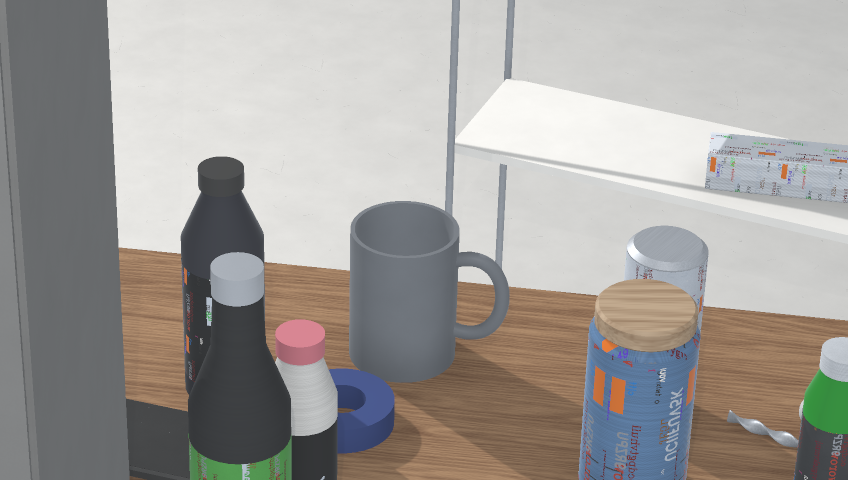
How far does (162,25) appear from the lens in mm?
3494

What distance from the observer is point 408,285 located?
65.17 inches

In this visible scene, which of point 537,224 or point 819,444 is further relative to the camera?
point 537,224

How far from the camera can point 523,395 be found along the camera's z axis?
5.538 ft

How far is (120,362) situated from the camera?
1.487m

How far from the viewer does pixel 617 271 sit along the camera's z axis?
2.974 m

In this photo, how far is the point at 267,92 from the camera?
3.334 metres

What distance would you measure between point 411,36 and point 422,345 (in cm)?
183.5

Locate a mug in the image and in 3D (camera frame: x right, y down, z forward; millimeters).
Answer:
(411, 291), at (-8, 34, 1658)

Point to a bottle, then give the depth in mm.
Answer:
(239,385), 1407 mm

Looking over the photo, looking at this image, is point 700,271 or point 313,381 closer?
point 313,381

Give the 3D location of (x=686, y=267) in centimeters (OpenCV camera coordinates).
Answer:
(16.8, 1.8, 158.7)

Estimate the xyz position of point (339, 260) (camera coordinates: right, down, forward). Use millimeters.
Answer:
(-102, 25, 2980)

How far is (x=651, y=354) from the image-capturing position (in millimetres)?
1514

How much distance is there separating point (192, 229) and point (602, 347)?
0.284m

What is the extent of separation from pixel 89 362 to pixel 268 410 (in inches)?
4.60

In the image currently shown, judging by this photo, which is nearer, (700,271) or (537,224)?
(700,271)

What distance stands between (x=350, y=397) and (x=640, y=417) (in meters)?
0.225

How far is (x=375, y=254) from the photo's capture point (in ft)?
5.409
